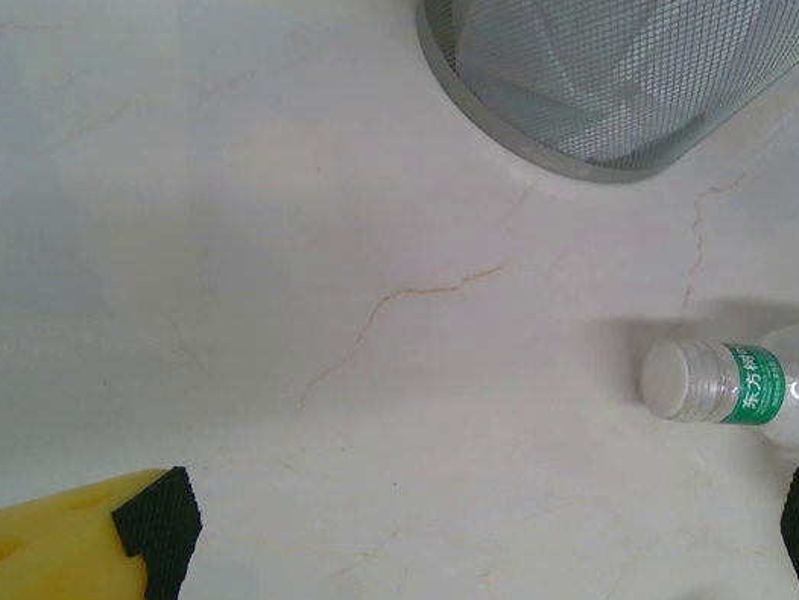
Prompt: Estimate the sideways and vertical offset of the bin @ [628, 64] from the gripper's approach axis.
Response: right by 7.0 cm / up by 3.9 cm

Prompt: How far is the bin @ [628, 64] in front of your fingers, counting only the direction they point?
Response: 23.6 cm

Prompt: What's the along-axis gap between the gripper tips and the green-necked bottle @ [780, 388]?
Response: 16.7 cm

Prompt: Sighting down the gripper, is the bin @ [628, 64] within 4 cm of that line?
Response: no

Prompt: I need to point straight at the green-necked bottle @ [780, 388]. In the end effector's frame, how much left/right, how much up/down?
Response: right by 14.4 cm / down by 10.1 cm

